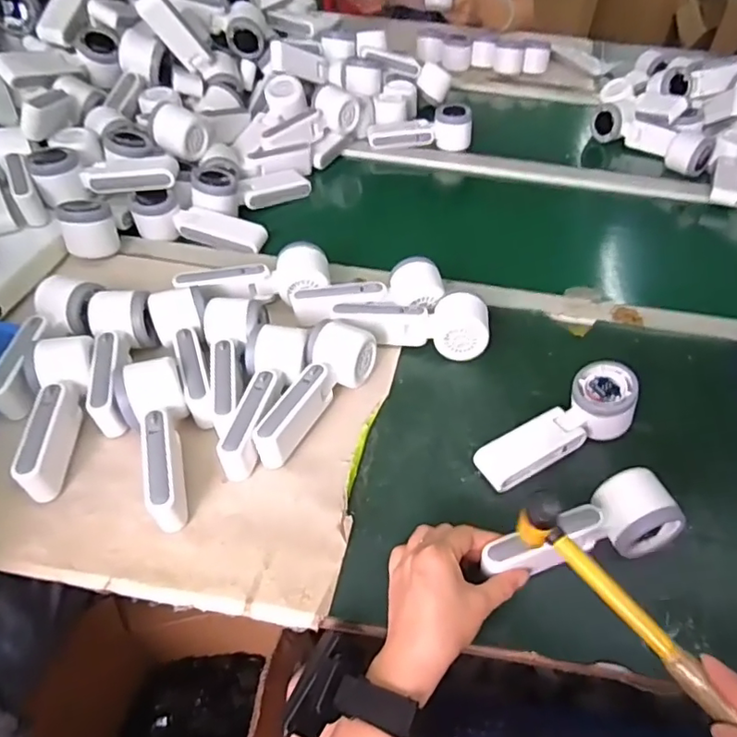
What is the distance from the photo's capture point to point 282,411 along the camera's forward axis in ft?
1.681

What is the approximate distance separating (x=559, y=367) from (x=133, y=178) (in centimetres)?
57.6

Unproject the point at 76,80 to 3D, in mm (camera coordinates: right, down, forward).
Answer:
(-395, -381, 886)

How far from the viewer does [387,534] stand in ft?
1.521

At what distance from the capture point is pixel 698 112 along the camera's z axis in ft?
3.228

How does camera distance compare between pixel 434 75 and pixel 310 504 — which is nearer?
pixel 310 504

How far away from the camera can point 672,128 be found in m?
0.968

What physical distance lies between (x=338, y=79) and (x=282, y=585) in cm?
88.6

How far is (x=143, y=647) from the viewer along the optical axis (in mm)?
824

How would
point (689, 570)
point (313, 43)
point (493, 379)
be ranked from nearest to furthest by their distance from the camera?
point (689, 570) < point (493, 379) < point (313, 43)

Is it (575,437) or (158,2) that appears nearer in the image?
(575,437)

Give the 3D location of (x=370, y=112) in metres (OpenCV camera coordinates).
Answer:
(0.010, -0.401, 0.990)

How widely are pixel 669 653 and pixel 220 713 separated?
2.592ft

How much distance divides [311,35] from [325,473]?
88.2cm

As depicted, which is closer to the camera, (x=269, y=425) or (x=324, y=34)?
(x=269, y=425)

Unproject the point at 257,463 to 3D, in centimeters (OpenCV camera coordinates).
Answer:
(-9.8, 9.0, 51.0)

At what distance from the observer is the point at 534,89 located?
125.1 cm

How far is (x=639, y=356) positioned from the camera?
0.609 metres

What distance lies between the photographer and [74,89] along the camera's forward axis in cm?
87.1

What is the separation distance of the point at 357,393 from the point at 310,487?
124mm

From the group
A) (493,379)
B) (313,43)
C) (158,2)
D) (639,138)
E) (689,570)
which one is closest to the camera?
(689,570)

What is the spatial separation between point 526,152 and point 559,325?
789 mm

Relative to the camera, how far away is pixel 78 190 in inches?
30.70
